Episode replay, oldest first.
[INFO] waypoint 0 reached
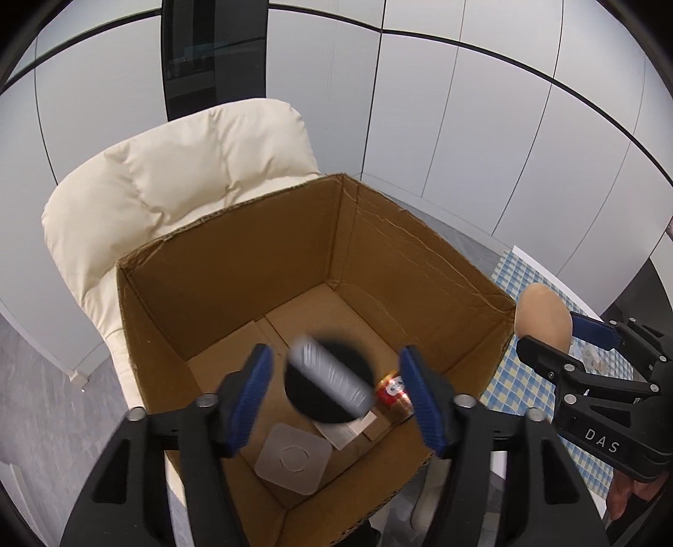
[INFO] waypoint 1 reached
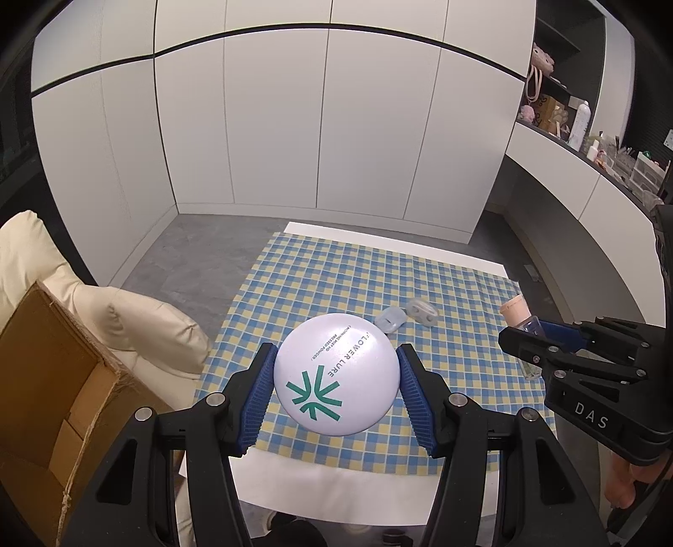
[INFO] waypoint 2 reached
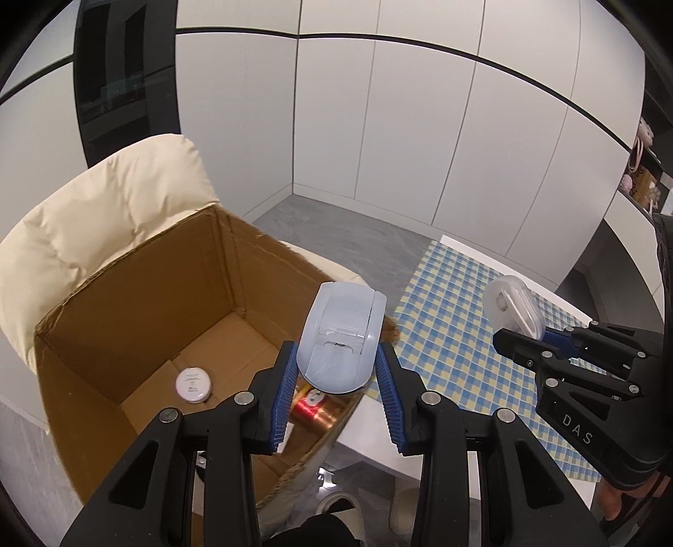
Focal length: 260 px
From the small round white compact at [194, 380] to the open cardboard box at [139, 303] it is 0.14m.
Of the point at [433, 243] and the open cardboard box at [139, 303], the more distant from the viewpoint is the point at [433, 243].
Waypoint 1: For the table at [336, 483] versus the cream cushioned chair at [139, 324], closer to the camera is the table.
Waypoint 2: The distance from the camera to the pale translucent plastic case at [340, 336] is 0.12m.
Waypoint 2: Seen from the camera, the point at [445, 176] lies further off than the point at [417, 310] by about 0.71m.
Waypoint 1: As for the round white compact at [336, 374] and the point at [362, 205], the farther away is the point at [362, 205].
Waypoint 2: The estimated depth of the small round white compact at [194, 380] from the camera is 0.33m.
